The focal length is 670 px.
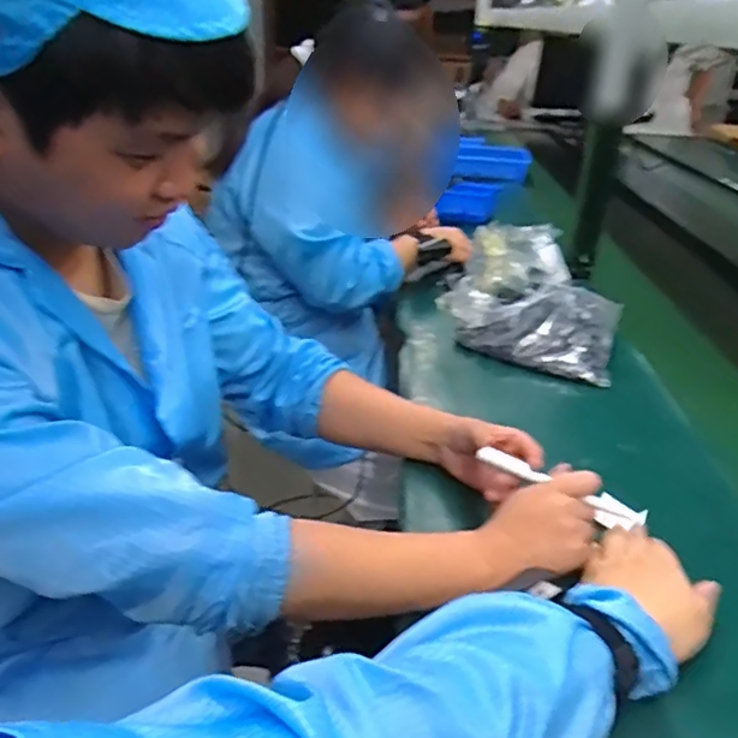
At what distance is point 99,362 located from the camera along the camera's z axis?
587 mm

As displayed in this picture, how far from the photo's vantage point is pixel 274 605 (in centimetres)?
51.9

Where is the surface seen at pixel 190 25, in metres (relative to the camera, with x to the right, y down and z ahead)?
(-0.101, -0.195, 0.383)

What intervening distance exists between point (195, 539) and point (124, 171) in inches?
10.48

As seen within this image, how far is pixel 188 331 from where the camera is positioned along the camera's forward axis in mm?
686

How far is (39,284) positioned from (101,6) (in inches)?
8.58

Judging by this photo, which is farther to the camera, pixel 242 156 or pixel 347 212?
pixel 347 212

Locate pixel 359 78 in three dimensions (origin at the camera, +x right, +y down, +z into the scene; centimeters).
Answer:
(-1.5, -49.2, 114.4)

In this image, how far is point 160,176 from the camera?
1.566ft

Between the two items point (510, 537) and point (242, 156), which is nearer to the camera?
point (510, 537)

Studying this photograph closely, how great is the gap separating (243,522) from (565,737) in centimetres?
25.7

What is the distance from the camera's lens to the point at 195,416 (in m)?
0.682

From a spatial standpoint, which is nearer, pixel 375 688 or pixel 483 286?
pixel 375 688

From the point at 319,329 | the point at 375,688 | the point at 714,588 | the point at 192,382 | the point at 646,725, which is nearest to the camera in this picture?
the point at 375,688

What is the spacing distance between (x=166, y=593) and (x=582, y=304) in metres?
0.729

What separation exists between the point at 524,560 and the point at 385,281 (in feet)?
2.128

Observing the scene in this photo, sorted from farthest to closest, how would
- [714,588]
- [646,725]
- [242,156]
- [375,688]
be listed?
1. [242,156]
2. [714,588]
3. [646,725]
4. [375,688]

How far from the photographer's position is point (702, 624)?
51.9 centimetres

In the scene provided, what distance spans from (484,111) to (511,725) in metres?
2.656

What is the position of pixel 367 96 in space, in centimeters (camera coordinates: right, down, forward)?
(-0.3, -46.5, 115.2)

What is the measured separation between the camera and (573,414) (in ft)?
2.813

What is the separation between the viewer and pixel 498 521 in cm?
58.5

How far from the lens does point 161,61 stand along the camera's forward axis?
1.241 feet
